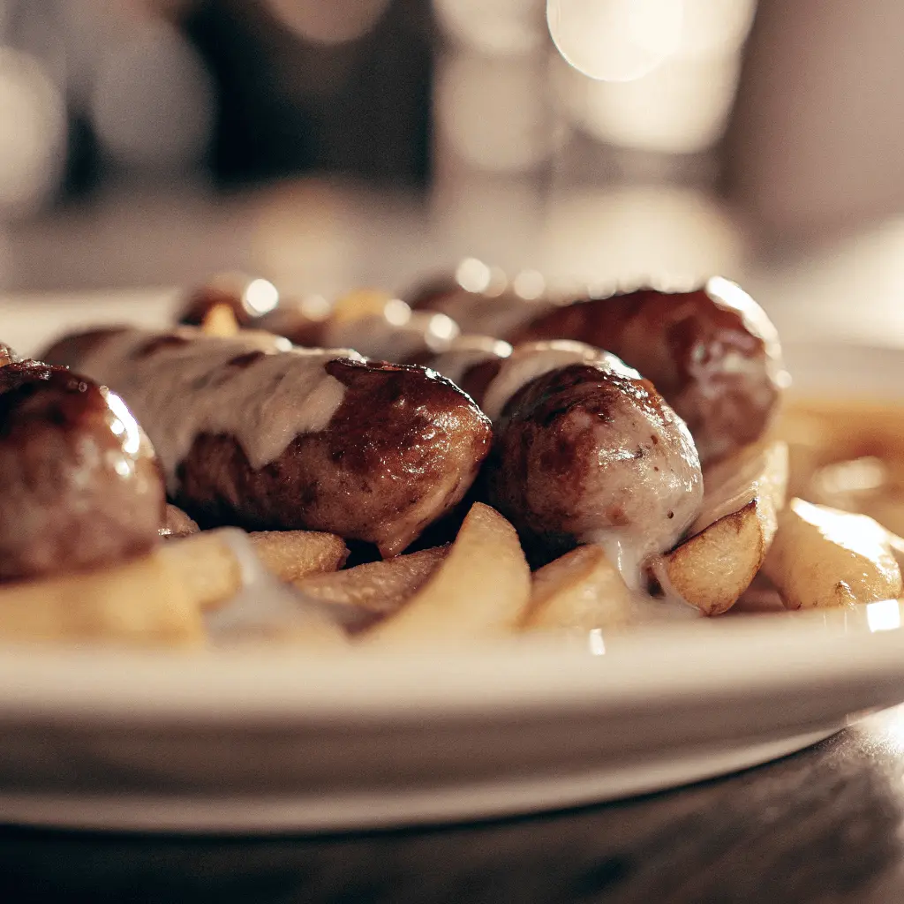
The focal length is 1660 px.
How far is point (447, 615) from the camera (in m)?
0.261
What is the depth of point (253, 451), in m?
0.297
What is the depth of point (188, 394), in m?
0.313
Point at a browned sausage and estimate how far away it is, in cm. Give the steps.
Position in the image: (292, 433)
Endpoints: (46, 353), (473, 477)
Span in the image = sqrt((473 - 46)**2 + (477 - 353)**2) = 445 px
Actual span ~ 7.9 cm
Distance = focal length * actual span / span in the image = 1660 * 7.9 / 445 = 29.5 cm
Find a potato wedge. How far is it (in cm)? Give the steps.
Position in the image: (729, 530)
Endpoints: (691, 604), (777, 441)
Span in the image = sqrt((777 - 691)**2 + (604 - 441)**2) = 184 px
Actual span ~ 3.2 cm
Distance = focal length * actual span / span in the image = 1660 * 3.2 / 184 = 28.9 cm
